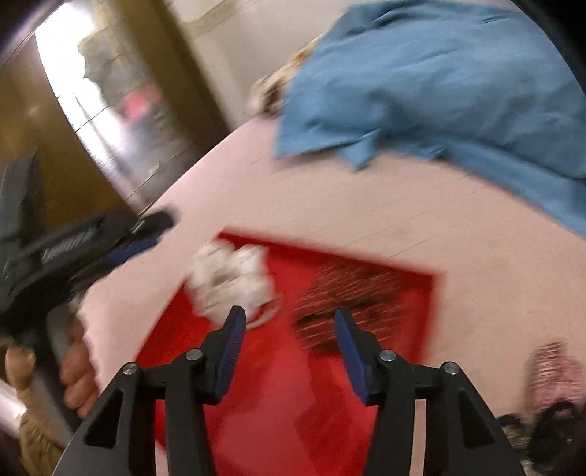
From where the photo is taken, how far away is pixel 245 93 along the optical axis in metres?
0.849

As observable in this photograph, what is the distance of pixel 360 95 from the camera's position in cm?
29.8

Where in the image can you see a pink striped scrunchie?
(552,370)

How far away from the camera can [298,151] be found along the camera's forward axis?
34.6cm

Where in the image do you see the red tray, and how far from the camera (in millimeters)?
(278, 403), 152 millimeters

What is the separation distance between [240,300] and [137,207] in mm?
816

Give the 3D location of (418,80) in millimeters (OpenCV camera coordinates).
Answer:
(198, -264, 224)

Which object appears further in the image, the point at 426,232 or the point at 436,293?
the point at 426,232

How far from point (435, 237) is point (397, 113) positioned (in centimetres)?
22.8

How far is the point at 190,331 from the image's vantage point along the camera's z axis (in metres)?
0.215

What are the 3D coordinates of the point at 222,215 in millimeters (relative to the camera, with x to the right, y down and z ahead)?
(-107, -60, 343)

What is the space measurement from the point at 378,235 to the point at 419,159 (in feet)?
0.608

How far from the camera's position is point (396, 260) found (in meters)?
0.206

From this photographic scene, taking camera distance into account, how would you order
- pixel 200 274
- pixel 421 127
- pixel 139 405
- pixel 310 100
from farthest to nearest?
pixel 310 100
pixel 421 127
pixel 200 274
pixel 139 405

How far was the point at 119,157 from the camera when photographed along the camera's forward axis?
61.0 centimetres

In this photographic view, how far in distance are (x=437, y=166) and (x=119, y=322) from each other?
55.1 centimetres

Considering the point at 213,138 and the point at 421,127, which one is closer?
the point at 421,127

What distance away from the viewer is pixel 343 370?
15.6 centimetres

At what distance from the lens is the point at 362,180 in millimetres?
299

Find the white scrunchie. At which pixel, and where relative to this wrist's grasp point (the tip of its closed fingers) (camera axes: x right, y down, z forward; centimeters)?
[230, 286], offset (-5.4, -0.7, 6.7)
